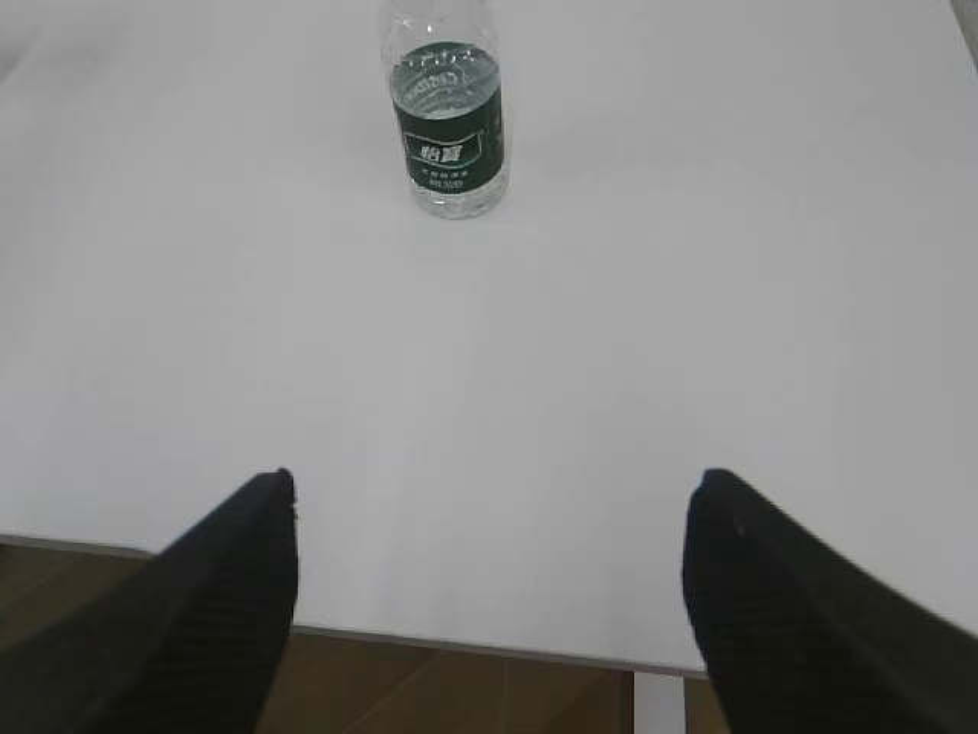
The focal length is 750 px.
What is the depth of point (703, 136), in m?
0.470
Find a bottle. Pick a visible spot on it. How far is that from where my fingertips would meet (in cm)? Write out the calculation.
Where the fingertips would meet: pixel (485, 496), depth ≈ 12.1 cm
Bottle: pixel (436, 42), depth ≈ 35.6 cm
Ahead = object depth - fingertip depth = 35.6 - 12.1 = 23.5 cm
Right of the fingertips ≈ -2.6 cm
Down from the fingertips ≈ -16.6 cm
Total distance = √(ahead² + right² + down²) = √(23.5² + (-2.6)² + (-16.6)²) = 28.9 cm
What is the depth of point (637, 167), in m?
0.458
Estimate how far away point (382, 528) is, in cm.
33.9
